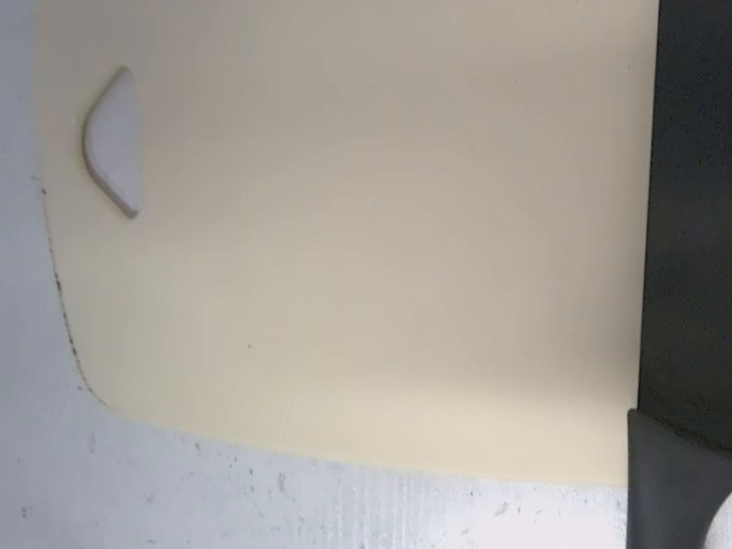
Estimate how far from the lens the cream cutting board @ x=360, y=180 is.
=> 0.190 m or so.
Out of the point at x=292, y=408 and the point at x=707, y=308, which is closer in?
=> It's the point at x=707, y=308.
What's the camera depth reading for the point at x=694, y=192?
=> Estimated at 0.135 m.
